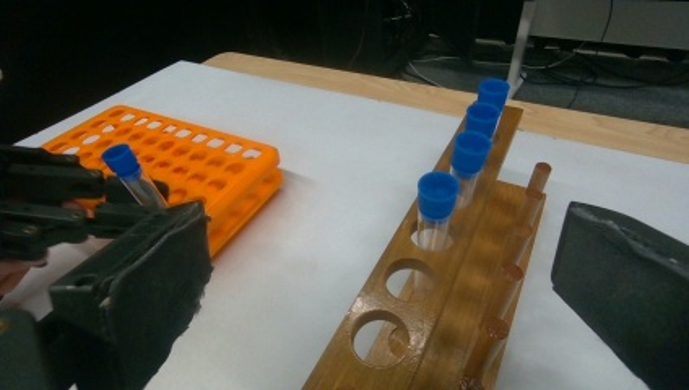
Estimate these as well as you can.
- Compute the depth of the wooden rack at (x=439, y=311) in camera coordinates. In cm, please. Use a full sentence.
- The estimated depth of the wooden rack at (x=439, y=311) from the camera is 14.6 centimeters.
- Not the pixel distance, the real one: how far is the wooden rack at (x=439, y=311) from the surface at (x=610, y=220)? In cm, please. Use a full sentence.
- The 3D distance between the wooden rack at (x=439, y=311) and the surface at (x=610, y=220) comes to 8.7 centimeters.
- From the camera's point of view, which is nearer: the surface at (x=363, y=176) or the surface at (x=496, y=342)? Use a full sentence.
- Between the surface at (x=363, y=176) and the surface at (x=496, y=342), the one closer to the camera is the surface at (x=496, y=342).
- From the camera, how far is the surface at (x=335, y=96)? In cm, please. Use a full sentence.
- The distance between the lens and the surface at (x=335, y=96) is 46.8 centimeters.
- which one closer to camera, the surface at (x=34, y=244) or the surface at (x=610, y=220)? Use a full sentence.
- Comparing the surface at (x=34, y=244) and the surface at (x=610, y=220), the smaller distance from the camera belongs to the surface at (x=610, y=220).
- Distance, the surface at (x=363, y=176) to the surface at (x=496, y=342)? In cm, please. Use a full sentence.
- The estimated distance from the surface at (x=496, y=342) to the surface at (x=363, y=176) is 21.5 centimeters.
